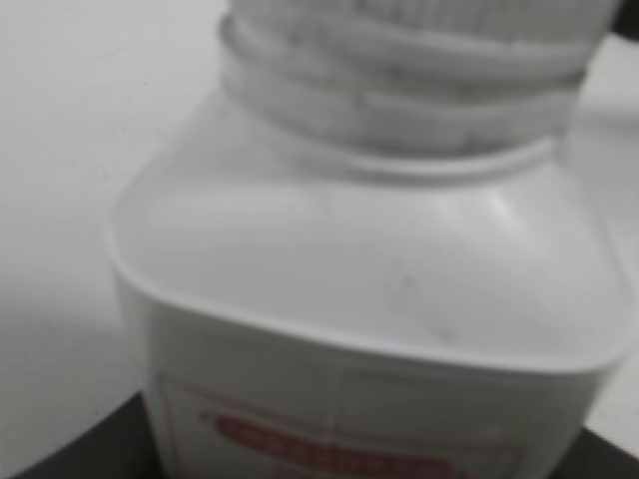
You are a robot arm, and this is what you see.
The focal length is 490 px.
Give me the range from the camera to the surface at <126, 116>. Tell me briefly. Measured from the camera, the surface at <126, 116> is 22.4cm away.
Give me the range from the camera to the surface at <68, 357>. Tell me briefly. Measured from the camera, the surface at <68, 357> is 12.7cm away.
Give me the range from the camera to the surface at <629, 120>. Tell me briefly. Measured from the camera, the surface at <629, 120> is 25.6cm away.
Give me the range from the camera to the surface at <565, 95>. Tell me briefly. Measured from the camera, the surface at <565, 95> is 28.1cm away.
